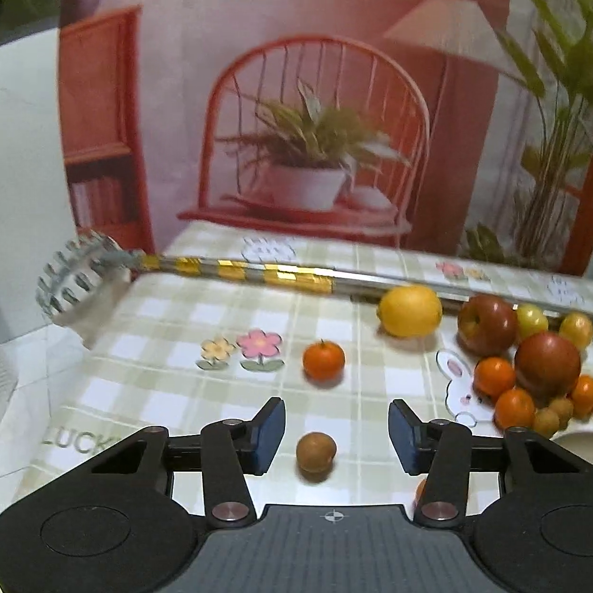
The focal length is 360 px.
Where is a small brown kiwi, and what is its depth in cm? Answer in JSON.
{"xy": [316, 448], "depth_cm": 22.4}
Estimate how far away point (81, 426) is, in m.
0.225
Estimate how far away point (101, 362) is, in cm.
28.0
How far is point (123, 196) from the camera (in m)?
0.596
